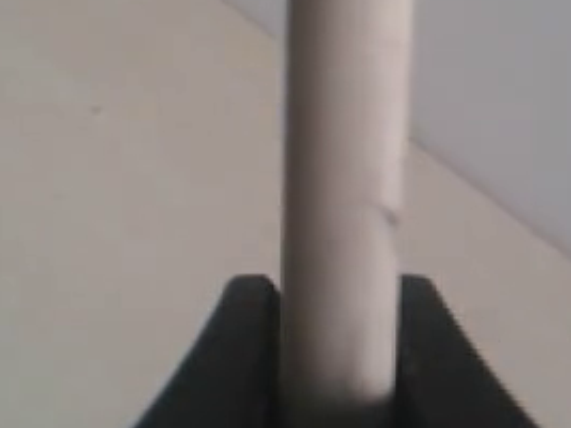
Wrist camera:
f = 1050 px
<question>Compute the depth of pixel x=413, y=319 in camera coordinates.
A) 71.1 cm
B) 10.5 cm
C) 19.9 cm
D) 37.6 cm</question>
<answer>B</answer>
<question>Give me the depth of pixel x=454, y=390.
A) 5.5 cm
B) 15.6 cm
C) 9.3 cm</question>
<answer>C</answer>
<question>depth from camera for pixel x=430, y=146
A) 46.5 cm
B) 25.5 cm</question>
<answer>A</answer>
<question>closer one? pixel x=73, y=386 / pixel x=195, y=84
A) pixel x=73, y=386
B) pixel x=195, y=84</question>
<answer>A</answer>
